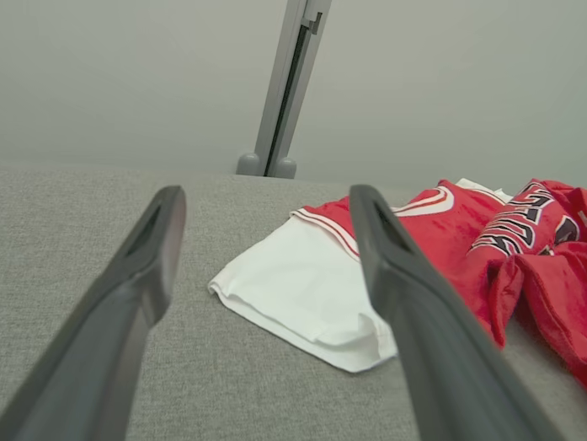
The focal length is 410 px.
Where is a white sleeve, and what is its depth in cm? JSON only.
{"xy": [289, 286], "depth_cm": 27.0}
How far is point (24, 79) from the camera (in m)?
0.605
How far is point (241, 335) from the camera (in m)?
0.233
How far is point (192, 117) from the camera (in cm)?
69.3
